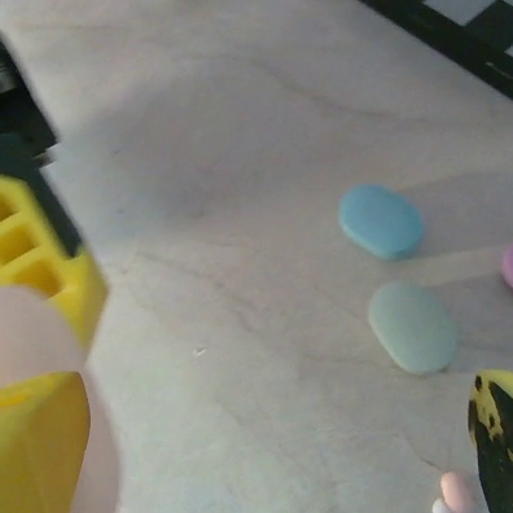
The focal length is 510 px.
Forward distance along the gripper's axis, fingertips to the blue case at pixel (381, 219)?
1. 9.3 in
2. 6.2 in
1
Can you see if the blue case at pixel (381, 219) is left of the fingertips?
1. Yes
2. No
2
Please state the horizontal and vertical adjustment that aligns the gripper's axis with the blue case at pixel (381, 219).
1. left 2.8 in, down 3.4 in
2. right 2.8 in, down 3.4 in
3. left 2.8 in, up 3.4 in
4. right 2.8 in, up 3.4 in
2
